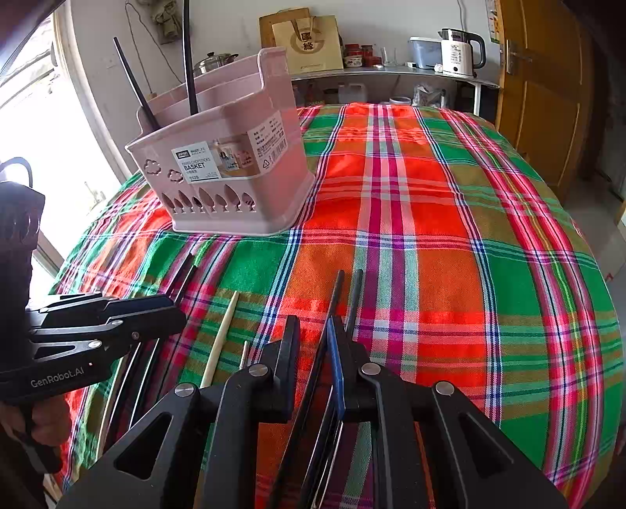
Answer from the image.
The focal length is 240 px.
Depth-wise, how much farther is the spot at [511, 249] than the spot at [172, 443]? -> About 9 centimetres
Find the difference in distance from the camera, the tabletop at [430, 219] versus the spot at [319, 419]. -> About 7 centimetres
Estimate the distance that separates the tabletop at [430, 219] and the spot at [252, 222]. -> About 14 centimetres
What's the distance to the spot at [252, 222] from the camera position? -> About 19 centimetres
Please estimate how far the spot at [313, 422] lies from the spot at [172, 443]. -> About 8 centimetres
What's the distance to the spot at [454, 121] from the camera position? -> About 30 centimetres
